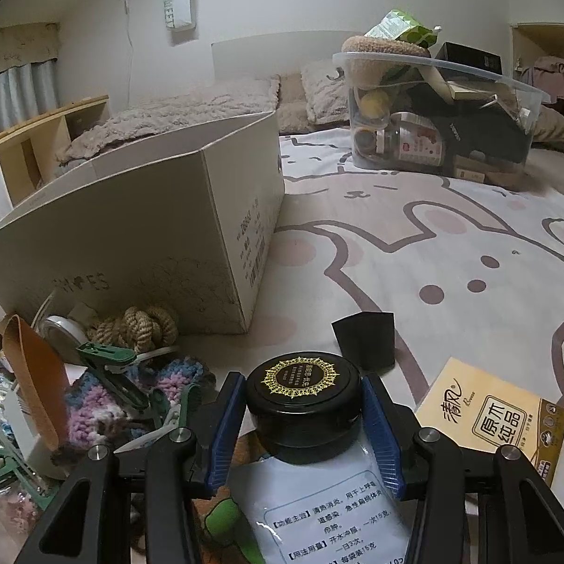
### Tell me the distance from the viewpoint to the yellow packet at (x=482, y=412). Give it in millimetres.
99 mm

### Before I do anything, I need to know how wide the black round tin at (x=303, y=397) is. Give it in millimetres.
44 mm

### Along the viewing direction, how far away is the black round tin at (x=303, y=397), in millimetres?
104 mm

